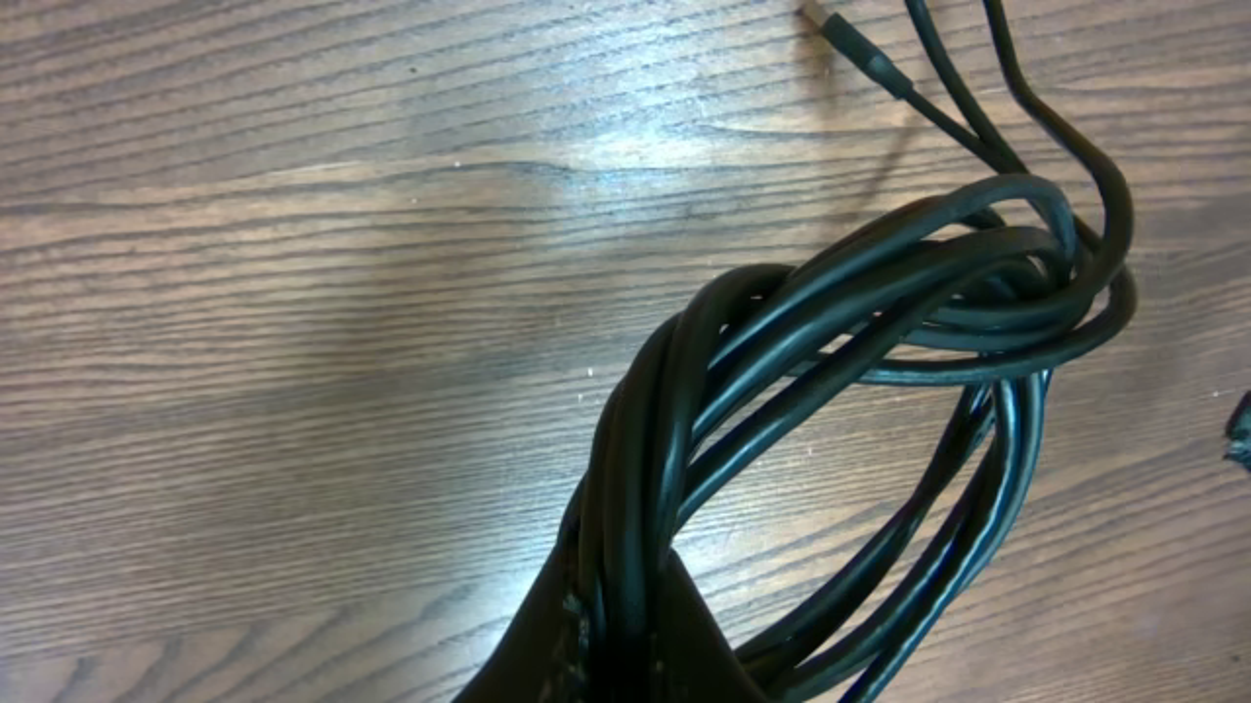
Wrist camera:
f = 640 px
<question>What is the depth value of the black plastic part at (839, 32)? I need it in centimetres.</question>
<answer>22.5 cm</answer>
